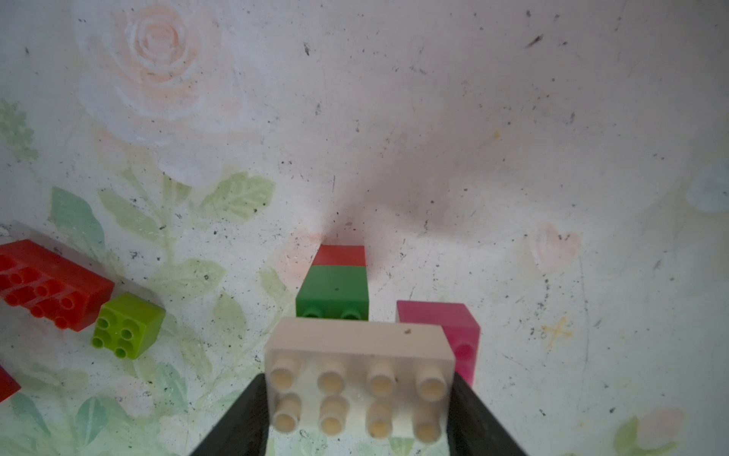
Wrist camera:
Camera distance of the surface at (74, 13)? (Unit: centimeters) 14.9 cm
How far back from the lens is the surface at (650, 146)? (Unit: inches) 6.5 in
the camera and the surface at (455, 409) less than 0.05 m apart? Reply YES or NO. NO
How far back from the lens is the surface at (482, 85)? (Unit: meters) 0.157 m
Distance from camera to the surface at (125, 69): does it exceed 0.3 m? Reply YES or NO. NO
